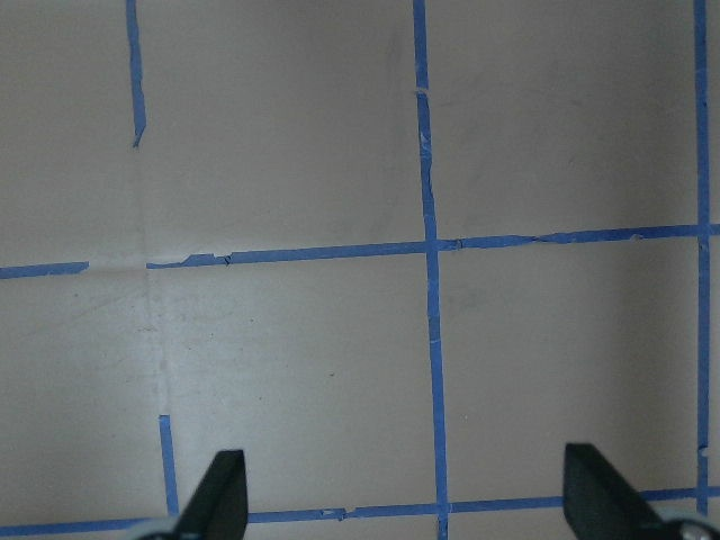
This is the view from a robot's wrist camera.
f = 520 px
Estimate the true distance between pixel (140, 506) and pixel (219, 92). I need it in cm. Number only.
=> 38.0
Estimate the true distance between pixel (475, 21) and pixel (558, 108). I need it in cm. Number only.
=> 10.2
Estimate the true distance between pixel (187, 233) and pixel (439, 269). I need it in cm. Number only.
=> 22.3
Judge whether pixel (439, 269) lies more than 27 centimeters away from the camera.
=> yes
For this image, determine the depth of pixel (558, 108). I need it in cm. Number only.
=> 44.6
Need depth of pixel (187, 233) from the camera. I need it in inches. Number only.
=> 18.0
